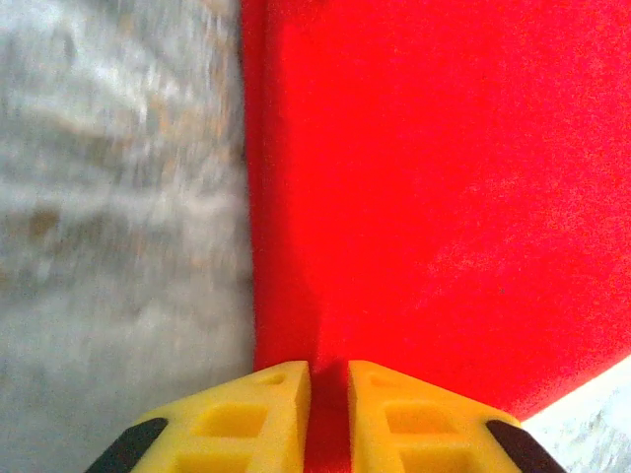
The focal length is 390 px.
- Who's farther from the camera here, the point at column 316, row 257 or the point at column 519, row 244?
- The point at column 519, row 244
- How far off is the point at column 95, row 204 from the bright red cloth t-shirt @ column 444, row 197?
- 8.6 cm
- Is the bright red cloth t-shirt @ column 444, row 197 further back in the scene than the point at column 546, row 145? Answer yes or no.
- No
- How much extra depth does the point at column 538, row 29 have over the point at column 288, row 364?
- 3.6 cm
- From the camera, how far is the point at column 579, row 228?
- 14.4 cm
